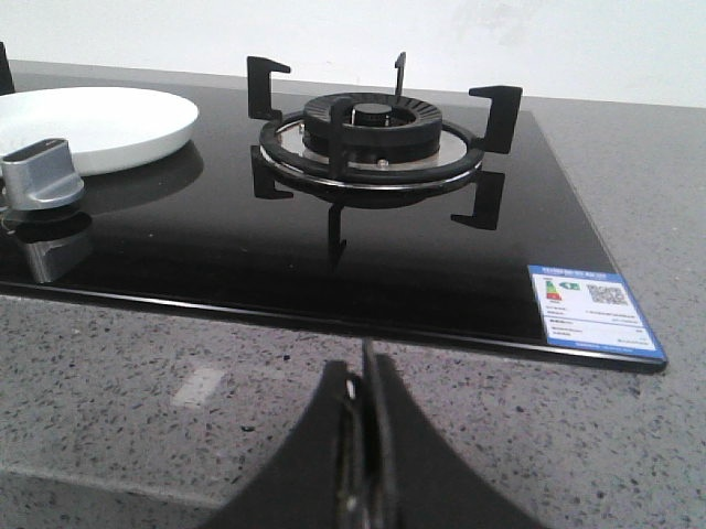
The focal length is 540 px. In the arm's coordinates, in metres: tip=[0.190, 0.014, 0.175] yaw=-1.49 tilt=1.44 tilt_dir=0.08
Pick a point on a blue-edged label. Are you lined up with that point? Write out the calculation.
Blue-edged label: pixel (595, 312)
Where the gripper would land if lowered straight down: below the image
Error right in the image ≈ 0.108 m
Error up in the image ≈ 0.120 m
Image right, in the arm's axes = (cos(yaw), sin(yaw)) = (cos(-1.49), sin(-1.49)) = (0.081, -0.997)
Image up, in the arm's axes = (-sin(yaw), cos(yaw)) = (0.997, 0.081)
Move = error right * image right + error up * image up = 0.108 * (0.081, -0.997) + 0.120 * (0.997, 0.081) = (0.128, -0.098) m
Target = tip + move = (0.190, 0.014) + (0.128, -0.098) = (0.318, -0.084) m
Distance to move = sqrt(0.128^2 + (-0.098)^2) = 0.161 m
Lined up (within 0.02 m)? 0.161 >= 0.02, so no
